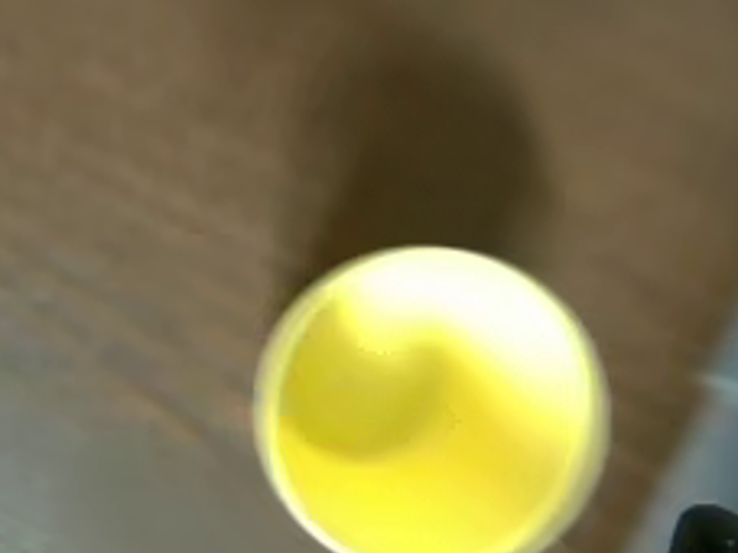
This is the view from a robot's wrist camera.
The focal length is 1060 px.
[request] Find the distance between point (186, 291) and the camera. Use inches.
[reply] 12.6 inches.
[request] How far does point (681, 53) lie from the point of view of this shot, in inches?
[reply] 13.8 inches.
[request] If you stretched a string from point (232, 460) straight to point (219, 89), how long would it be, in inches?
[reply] 4.5 inches.
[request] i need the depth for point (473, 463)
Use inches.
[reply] 12.0 inches.
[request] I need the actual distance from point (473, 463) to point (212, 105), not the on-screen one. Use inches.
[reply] 5.0 inches.
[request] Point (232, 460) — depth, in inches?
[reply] 12.8 inches.
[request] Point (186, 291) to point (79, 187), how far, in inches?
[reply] 1.8 inches.
